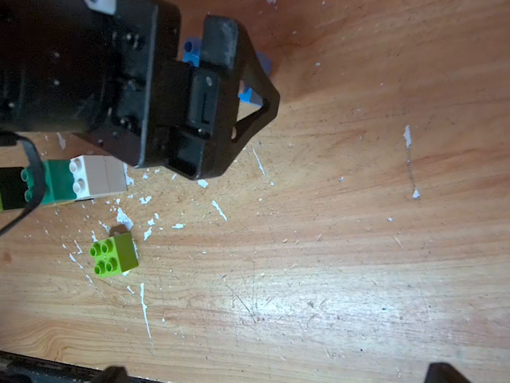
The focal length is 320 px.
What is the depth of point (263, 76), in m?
0.184
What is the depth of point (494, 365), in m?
0.193
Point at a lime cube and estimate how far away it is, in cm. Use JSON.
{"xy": [115, 253], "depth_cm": 29.1}
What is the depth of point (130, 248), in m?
0.303
